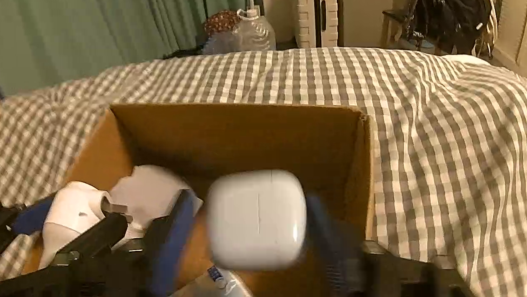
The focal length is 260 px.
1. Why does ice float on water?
Ice is less dense than liquid water.
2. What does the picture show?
A gripper holds a blurry white object with rounded corners over an open cardboard box on a checked cloth.
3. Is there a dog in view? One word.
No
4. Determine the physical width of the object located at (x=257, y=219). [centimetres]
4.0cm.
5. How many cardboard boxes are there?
One cardboard box
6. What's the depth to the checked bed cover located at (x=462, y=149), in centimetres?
19.1cm.
